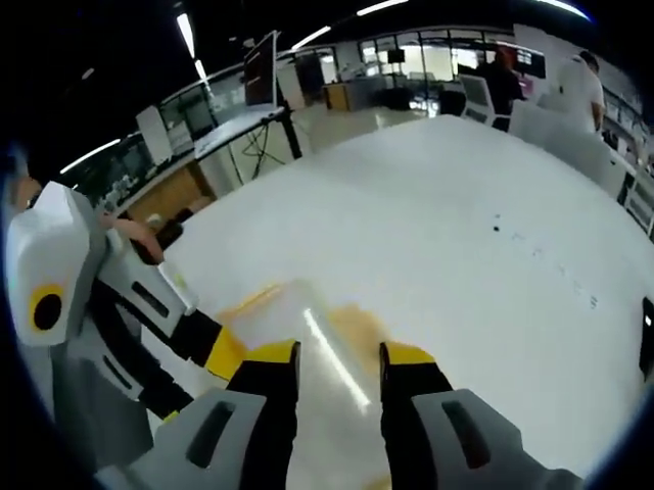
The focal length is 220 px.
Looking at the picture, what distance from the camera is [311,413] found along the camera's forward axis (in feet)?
0.510

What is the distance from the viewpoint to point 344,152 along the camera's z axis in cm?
53.1

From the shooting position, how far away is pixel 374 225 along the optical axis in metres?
0.313

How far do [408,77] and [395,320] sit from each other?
508.7 cm

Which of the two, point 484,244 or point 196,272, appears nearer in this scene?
point 484,244

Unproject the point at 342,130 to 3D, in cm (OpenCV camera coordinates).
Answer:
(10.6, -187.6, 309.1)

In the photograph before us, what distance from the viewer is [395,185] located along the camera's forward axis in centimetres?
37.6

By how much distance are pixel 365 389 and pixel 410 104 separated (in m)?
4.890

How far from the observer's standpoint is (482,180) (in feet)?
1.139

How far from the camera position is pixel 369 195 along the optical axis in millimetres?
368

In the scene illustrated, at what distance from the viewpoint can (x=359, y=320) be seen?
0.709 ft

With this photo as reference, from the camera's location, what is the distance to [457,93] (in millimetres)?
2559

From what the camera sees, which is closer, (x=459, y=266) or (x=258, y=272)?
(x=459, y=266)

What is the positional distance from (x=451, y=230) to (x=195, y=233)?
0.497m

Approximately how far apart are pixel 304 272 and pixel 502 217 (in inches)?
12.45

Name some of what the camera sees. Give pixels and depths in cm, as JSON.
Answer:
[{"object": "container", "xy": [307, 337], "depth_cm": 21.3}]

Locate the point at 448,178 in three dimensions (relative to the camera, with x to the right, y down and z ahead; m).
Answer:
(0.219, -0.137, 0.369)

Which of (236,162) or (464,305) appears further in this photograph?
(236,162)
